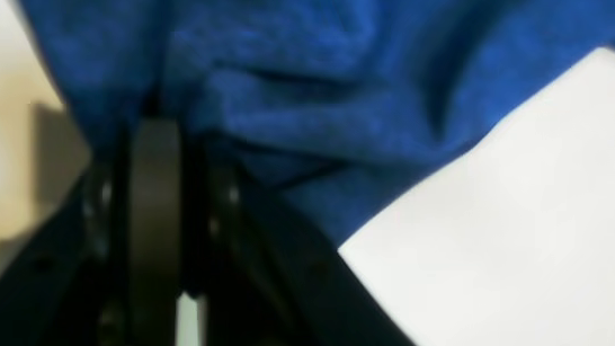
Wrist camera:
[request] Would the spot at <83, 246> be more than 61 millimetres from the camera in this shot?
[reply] yes
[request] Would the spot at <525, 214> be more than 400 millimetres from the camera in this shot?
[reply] no
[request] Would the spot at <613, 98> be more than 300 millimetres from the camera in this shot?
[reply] no
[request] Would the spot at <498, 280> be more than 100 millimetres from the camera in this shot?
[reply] yes
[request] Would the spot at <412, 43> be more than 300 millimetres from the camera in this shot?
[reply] no
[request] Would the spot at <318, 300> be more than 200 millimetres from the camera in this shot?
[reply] no
